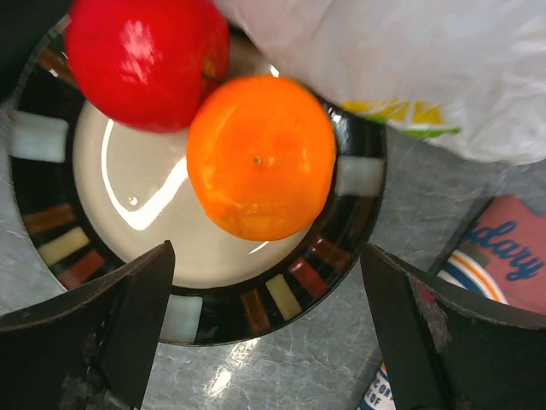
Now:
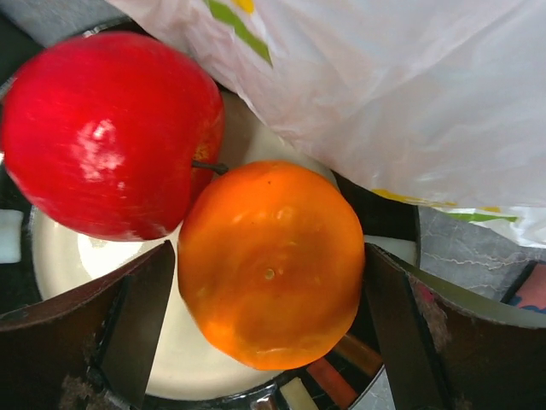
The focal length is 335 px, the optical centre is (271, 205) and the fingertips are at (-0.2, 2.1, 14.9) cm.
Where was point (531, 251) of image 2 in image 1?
[493, 187]
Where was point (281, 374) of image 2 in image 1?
[267, 271]
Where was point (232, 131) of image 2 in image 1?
[238, 66]
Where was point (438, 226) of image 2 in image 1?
[409, 162]
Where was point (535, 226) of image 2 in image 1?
[473, 136]
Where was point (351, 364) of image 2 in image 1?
[325, 264]
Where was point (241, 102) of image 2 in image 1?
[246, 43]
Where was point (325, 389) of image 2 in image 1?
[303, 284]
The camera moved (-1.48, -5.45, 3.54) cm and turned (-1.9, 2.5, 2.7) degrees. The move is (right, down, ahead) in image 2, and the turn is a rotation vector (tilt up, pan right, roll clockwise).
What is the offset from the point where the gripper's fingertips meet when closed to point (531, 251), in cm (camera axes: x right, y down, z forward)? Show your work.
Same point in image 1: (493, 187)
Lens distortion: small
With the camera's turn undone = (493, 187) rotated by (1.9, -2.5, -2.7) degrees = (472, 167)
Shift in y = 167 - 251 = -84 px
Pixels from centre = 167 - 205 = -38 px
Depth = (focal length · move down - pixels from centre · move ahead) / shift = (335 · (-5.45) - (-38) · 3.54) / (-84) = (-1825.75 - (-134.52)) / (-84) = -1691.23 / (-84) = 20.1 cm
Right of the camera ≈ 15.9 cm
Down from the camera ≈ 2.8 cm
From the fingertips = (right, down, depth) - fingertips = (15.9, 2.8, 20.1) - (-0.2, 2.1, 14.9) = (16.1, 0.7, 5.2) cm
Would the fingertips close on that exact spot? no
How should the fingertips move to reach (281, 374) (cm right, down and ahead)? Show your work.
Same point in image 1: (267, 271)
Lens distortion: small
With the camera's turn undone = (267, 271) rotated by (1.9, -2.5, -2.7) degrees = (255, 260)
Shift in y = 260 - 374 = -114 px
Pixels from centre = 260 - 205 = 55 px
Depth = (focal length · move down - pixels from centre · move ahead) / shift = (335 · (-5.45) - 55 · 3.54) / (-114) = (-1825.75 - 194.7) / (-114) = -2020.45 / (-114) = 17.7 cm
Right of the camera = (x - centre x) · depth / focal length = (281 - 271) · 17.7 / 335 = 0.5 cm
Down from the camera = (y - centre y) · depth / focal length = (374 - 205) · 17.7 / 335 = 8.9 cm
From the fingertips = (right, down, depth) - fingertips = (0.5, 8.9, 17.7) - (-0.2, 2.1, 14.9) = (0.7, 6.8, 2.8) cm
Would the fingertips close on that exact spot? no
